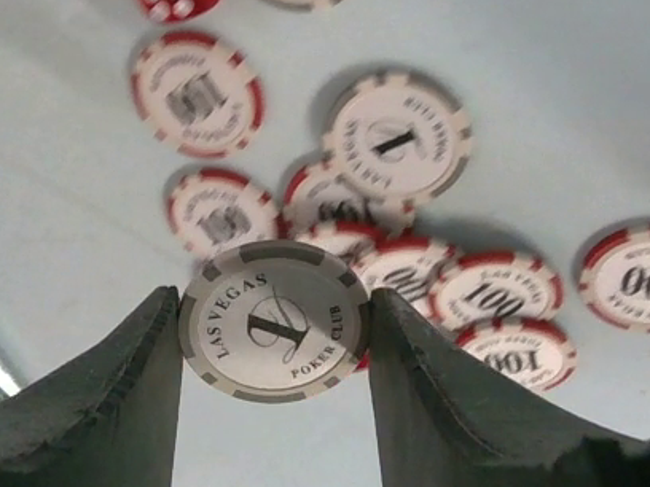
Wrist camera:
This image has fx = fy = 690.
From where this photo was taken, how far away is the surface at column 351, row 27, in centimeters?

Approximately 17.4 cm.

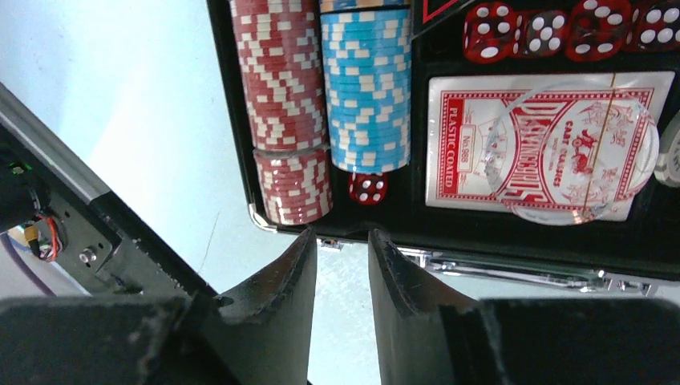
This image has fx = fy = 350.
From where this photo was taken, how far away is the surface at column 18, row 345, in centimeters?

Approximately 3.2 cm.

